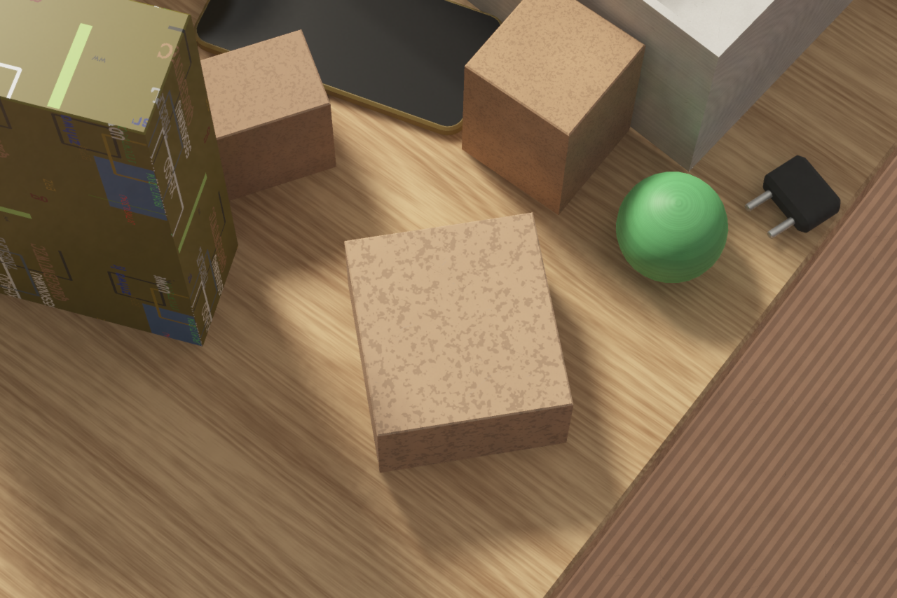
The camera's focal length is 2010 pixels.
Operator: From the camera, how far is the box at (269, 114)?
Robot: roughly 39.4in
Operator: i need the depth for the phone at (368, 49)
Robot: roughly 42.8in
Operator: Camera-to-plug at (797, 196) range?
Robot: roughly 41.3in
